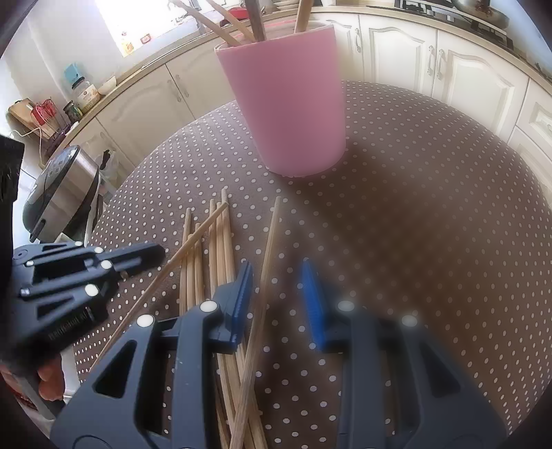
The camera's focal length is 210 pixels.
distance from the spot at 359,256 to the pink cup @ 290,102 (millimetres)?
108
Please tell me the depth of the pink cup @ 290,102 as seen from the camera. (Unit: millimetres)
120
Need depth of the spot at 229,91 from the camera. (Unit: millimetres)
1047
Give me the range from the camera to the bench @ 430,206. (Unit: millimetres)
133
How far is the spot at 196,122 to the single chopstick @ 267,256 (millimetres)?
252
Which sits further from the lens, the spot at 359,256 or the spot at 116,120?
spot at 116,120
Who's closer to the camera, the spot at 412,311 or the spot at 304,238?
spot at 412,311
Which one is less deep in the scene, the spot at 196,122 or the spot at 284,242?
spot at 284,242
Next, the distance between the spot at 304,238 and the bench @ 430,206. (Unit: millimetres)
103
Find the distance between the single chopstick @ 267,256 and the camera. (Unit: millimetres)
142
